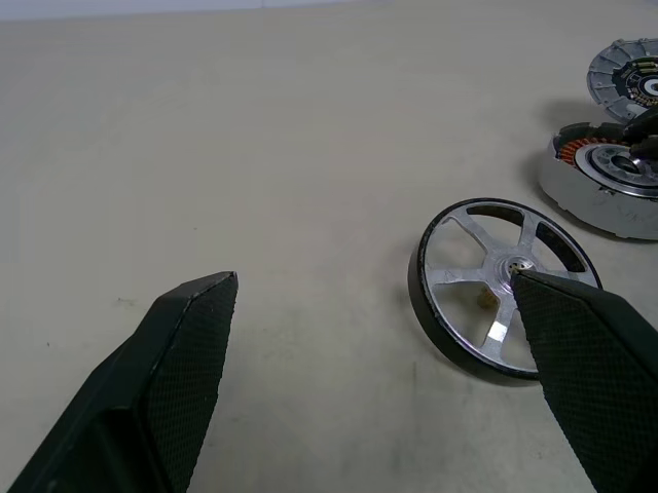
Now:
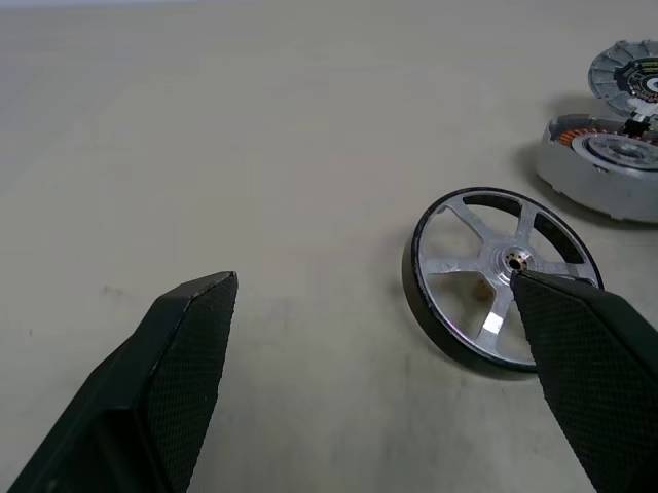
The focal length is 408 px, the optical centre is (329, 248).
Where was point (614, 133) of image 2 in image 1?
[613, 141]
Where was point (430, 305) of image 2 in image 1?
[436, 314]
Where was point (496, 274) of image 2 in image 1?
[499, 284]
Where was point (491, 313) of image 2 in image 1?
[496, 322]
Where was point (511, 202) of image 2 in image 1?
[513, 212]
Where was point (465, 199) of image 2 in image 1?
[468, 210]
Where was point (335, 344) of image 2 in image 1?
[343, 352]
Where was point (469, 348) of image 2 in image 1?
[474, 356]
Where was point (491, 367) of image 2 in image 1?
[496, 374]
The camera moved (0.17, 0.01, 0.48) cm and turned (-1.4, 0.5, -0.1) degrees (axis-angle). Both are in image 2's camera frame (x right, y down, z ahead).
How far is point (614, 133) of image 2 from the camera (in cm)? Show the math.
Match in image 1: (613, 141)
Lens distortion: small
With the camera's turn undone = (613, 141) rotated by (1.4, -0.5, 0.1) degrees = (610, 131)
Parallax in x = 610 − 614 = -4 px, too small to triangulate
Depth ≈ 24.0 cm
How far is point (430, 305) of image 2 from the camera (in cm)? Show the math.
Match in image 1: (436, 314)
Lens distortion: small
With the camera's turn undone = (436, 314) rotated by (1.4, -0.5, 0.1) degrees = (432, 304)
Parallax in x = 432 − 430 = 2 px, too small to triangulate
Depth ≈ 14.2 cm
